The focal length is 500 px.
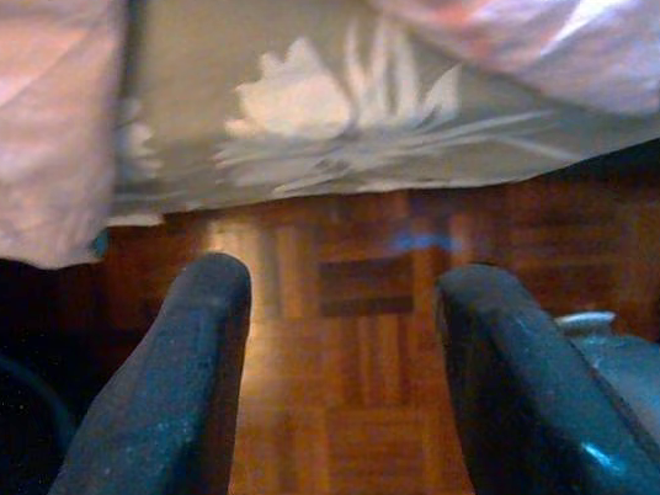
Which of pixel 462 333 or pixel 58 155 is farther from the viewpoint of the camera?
pixel 58 155

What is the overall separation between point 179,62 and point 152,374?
210 millimetres

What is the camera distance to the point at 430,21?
0.21 metres

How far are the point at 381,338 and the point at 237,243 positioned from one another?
236 millimetres

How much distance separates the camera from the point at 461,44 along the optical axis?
213mm

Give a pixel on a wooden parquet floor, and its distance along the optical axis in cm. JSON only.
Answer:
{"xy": [366, 368], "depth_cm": 68.8}

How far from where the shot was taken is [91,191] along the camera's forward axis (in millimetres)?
274

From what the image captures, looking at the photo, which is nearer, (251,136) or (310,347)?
(251,136)

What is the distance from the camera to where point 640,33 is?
21.2cm

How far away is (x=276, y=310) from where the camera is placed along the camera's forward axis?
68.0cm

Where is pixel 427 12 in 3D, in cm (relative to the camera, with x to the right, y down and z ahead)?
(3.9, -9.5, 20.4)

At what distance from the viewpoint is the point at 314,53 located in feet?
0.76

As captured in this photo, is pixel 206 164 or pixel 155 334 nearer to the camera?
pixel 155 334

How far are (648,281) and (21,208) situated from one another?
2.290 feet

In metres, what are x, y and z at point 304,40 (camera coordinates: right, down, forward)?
(-0.012, -0.095, 0.227)

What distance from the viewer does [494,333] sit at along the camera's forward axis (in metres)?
0.07

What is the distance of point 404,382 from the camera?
2.260 ft

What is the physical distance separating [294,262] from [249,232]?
0.07 meters
